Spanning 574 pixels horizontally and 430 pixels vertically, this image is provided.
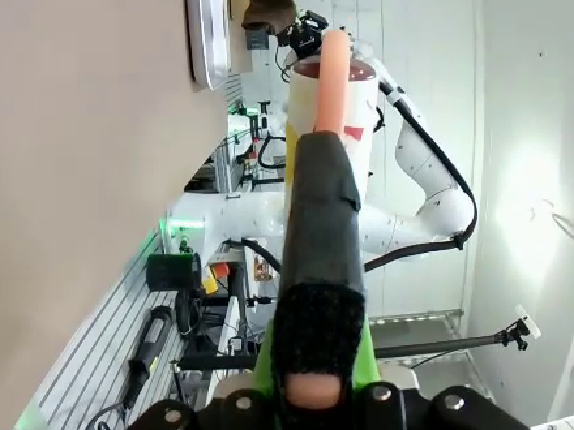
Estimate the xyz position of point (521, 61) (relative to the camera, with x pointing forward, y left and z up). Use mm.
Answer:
(3305, -1859, 1230)

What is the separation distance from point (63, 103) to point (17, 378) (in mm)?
203

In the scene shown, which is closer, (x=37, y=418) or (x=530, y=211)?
(x=37, y=418)

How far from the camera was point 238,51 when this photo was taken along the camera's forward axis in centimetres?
256.7

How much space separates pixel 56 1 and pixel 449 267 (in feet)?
16.17

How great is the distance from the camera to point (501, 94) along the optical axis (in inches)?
146.00

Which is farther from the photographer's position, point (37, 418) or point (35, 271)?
point (37, 418)

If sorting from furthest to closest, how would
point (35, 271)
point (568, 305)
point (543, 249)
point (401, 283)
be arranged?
point (401, 283) > point (543, 249) > point (568, 305) > point (35, 271)

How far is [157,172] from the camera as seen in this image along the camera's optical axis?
57.4 centimetres

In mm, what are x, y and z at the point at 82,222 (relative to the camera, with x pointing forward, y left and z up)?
(359, 166, -5)

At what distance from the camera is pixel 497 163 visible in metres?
3.90

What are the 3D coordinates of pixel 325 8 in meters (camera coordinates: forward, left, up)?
(4.136, -0.356, 1.947)

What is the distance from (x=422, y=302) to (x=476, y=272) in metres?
0.74

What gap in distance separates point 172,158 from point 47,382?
0.35 m

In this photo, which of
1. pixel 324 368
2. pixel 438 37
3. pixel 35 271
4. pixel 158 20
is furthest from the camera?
pixel 438 37

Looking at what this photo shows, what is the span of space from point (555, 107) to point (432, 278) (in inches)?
96.71

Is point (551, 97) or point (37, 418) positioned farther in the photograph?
point (551, 97)

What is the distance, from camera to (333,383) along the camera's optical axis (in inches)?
4.03

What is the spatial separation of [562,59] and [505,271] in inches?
75.38

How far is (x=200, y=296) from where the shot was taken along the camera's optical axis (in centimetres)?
123.7

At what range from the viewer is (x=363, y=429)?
0.10m

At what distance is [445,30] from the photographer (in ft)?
13.35

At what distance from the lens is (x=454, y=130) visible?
427.1 centimetres
